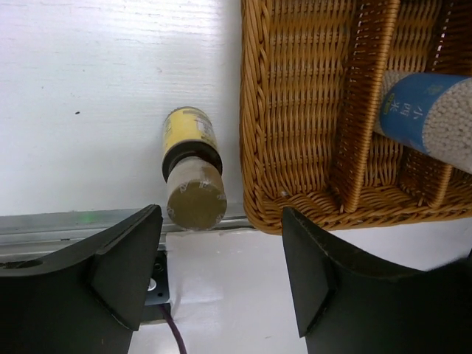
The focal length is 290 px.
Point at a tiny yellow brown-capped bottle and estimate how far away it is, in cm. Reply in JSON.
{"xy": [192, 166], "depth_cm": 14.3}
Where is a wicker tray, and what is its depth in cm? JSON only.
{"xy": [317, 55], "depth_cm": 25.8}
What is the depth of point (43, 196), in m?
0.272
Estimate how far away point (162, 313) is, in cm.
35.2
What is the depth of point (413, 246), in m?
0.376
